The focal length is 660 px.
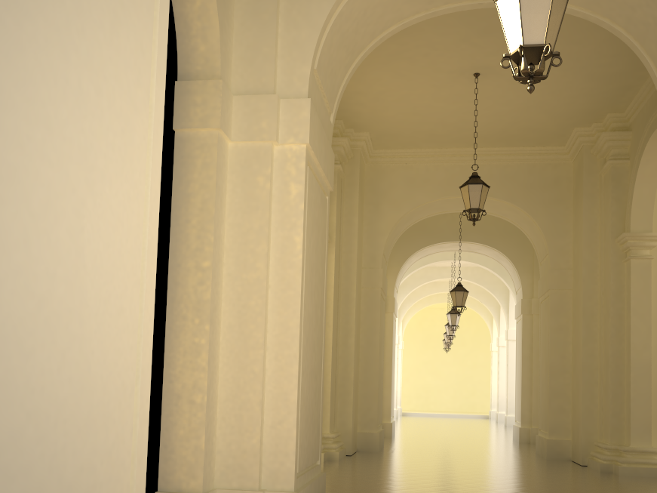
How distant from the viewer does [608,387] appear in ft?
38.6

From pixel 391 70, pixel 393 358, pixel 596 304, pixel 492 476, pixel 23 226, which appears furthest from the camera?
pixel 393 358

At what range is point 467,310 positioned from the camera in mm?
40263

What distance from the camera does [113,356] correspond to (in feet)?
8.25

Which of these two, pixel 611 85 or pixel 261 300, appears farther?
pixel 611 85

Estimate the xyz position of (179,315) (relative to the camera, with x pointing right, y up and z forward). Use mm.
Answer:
(-1281, -594, 5711)

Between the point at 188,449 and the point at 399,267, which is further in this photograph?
the point at 399,267

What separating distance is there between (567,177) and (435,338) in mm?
26841

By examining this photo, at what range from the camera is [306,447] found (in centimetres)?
619

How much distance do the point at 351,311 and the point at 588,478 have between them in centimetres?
551

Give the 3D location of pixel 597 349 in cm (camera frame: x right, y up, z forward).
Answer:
(521, -199, 1253)

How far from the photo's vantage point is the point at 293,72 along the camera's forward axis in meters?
6.46

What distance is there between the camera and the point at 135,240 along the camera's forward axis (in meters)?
2.74

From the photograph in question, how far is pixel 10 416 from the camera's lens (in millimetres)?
1895

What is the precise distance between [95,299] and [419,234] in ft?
56.2

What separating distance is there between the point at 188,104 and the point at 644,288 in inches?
354

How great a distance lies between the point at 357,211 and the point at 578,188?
4.56m

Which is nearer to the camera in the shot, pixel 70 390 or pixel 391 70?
pixel 70 390

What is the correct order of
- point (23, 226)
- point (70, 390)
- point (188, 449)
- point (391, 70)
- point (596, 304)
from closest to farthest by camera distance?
point (23, 226)
point (70, 390)
point (188, 449)
point (391, 70)
point (596, 304)

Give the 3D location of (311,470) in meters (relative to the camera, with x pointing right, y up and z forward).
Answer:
(-0.17, -2.26, 6.45)

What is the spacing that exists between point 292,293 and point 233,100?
6.09 ft

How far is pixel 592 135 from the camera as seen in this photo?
43.8 ft

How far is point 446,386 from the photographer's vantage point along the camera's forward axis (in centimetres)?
3945
